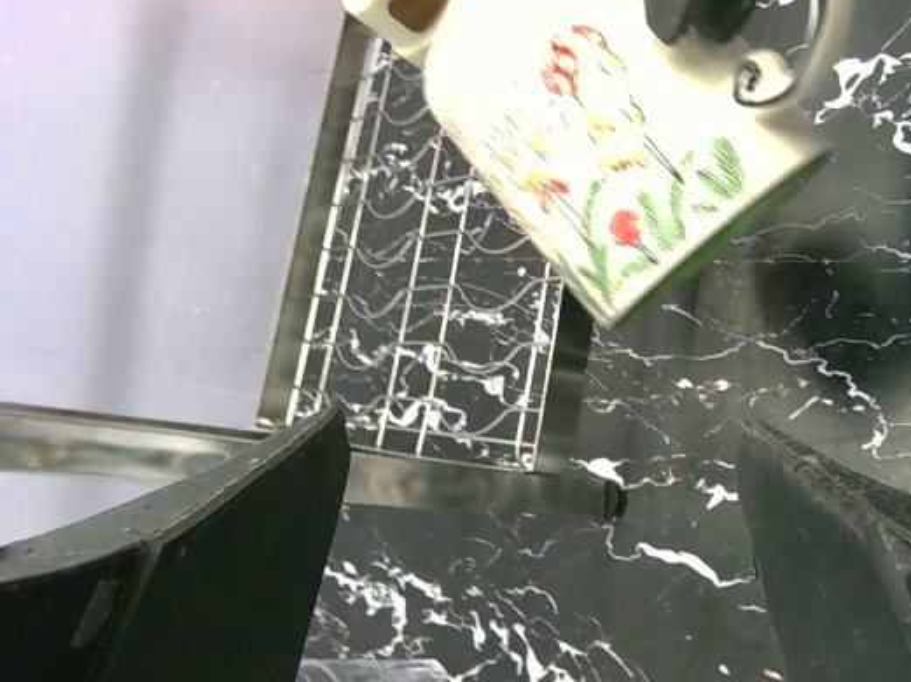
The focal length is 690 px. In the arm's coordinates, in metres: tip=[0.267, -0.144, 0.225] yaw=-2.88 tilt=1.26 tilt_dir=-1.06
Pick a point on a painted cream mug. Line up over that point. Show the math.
Painted cream mug: at (635, 153)
Going straight down, the gripper lands at: (837, 504)
Error right in the image ≈ 0.003 m
Error up in the image ≈ 0.090 m
Image right, in the arm's axes = (cos(yaw), sin(yaw)) = (cos(-2.88), sin(-2.88)) = (-0.966, -0.259)
Image up, in the arm's axes = (-sin(yaw), cos(yaw)) = (0.259, -0.966)
Move = error right · image right + error up · image up = 0.003 · (-0.966, -0.259) + 0.090 · (0.259, -0.966) = (0.020, -0.088) m
Target = tip + move = (0.267, -0.144) + (0.020, -0.088) = (0.287, -0.232) m
Distance to move = √(0.020² + (-0.088)²) = 0.090 m
Lined up before moving (within 0.02 m)? 0.090 ≥ 0.02, so no
